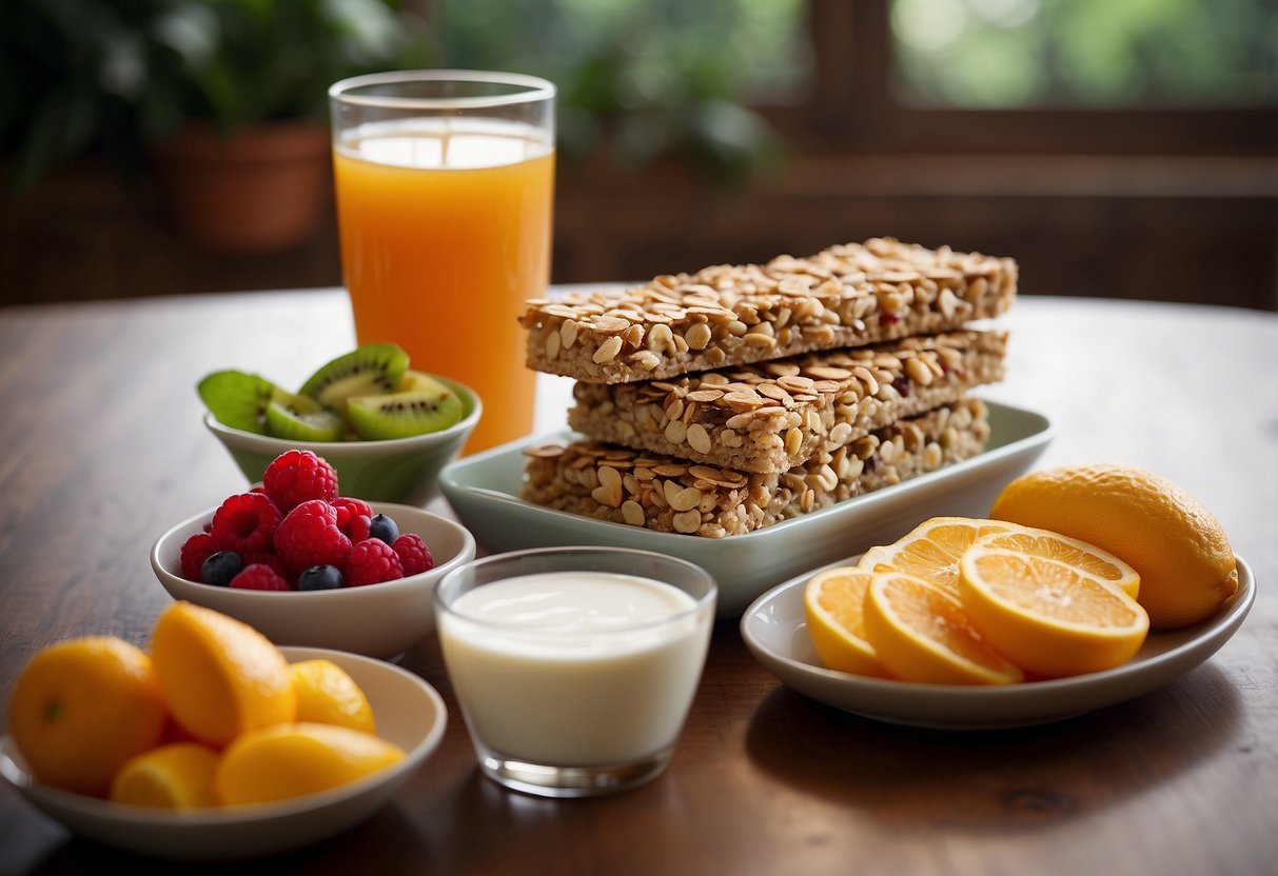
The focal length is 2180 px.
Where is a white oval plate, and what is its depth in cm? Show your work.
Location: (978, 702)
Opposite edges: (763, 664), (1239, 625)
Apparent span = sqrt((1239 - 763)^2 + (664 - 625)^2) = 478 px
Physical span ≈ 14.3 cm
Depth = focal length * physical span / apparent span = 2180 * 14.3 / 478 = 65.2 cm
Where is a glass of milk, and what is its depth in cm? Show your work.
Location: (575, 661)
Opposite edges: (453, 684), (708, 639)
Apparent span = sqrt((708 - 453)^2 + (684 - 639)^2) = 259 px
Physical span ≈ 7.4 cm
Depth = focal length * physical span / apparent span = 2180 * 7.4 / 259 = 62.3 cm
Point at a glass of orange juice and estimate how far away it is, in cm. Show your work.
Location: (448, 223)
Opposite edges: (425, 71), (482, 445)
Apparent span = sqrt((482 - 425)^2 + (445 - 71)^2) = 378 px
Physical span ≈ 15.9 cm
Depth = focal length * physical span / apparent span = 2180 * 15.9 / 378 = 91.7 cm
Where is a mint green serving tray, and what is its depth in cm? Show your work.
Location: (751, 550)
Opposite edges: (466, 523), (1033, 462)
Apparent span = sqrt((1033 - 466)^2 + (523 - 462)^2) = 570 px
Physical span ≈ 20.3 cm
Depth = focal length * physical span / apparent span = 2180 * 20.3 / 570 = 77.6 cm
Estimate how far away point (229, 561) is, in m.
0.68
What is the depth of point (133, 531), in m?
0.85
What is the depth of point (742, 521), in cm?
73.9
